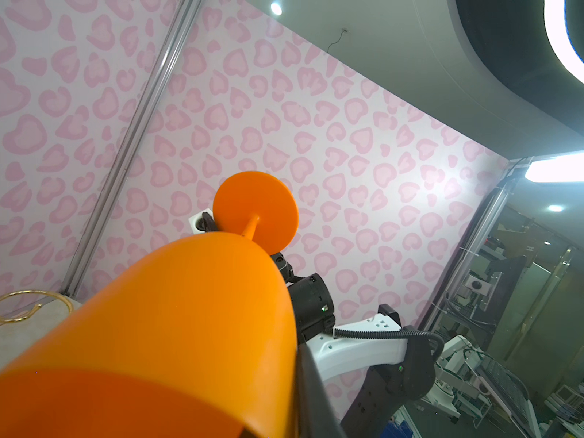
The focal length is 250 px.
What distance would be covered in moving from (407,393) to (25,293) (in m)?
0.854

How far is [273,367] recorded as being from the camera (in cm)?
6.4

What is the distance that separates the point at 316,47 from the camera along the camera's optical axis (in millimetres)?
710

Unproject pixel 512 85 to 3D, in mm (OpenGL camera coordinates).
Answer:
(1777, 1009, -1997)

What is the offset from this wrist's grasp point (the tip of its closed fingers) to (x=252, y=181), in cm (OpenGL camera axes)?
(-2.8, 7.7, -8.8)

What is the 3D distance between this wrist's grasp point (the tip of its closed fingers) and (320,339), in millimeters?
289

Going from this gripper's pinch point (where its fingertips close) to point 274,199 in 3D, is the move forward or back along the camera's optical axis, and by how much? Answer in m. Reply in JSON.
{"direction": "forward", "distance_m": 0.088}

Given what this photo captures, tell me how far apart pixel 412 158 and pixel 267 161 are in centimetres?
44.4

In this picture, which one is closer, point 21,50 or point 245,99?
point 21,50

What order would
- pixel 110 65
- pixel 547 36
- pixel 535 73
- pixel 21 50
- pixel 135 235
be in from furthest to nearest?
pixel 535 73 → pixel 547 36 → pixel 135 235 → pixel 110 65 → pixel 21 50

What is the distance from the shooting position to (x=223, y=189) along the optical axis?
18.6cm

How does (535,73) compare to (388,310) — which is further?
(535,73)

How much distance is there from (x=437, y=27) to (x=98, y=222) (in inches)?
92.08

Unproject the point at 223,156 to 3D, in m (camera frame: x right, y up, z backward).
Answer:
(-0.206, 0.176, -0.728)

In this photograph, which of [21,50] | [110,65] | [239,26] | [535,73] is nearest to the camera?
[21,50]

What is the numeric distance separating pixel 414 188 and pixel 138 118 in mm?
826

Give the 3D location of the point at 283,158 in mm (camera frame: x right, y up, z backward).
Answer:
(-29, 170, -739)

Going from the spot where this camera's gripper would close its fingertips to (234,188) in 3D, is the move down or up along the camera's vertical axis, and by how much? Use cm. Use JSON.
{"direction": "up", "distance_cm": 7.2}

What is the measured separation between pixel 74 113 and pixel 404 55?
244.1 cm

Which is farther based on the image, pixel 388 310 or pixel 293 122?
pixel 293 122

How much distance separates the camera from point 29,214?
51.7 cm

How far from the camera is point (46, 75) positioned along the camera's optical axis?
434mm

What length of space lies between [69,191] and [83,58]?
286 millimetres

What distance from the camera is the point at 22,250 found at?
53.8 centimetres

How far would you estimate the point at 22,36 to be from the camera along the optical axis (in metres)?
0.381

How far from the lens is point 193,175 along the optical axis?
0.729m

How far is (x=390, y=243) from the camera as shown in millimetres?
773
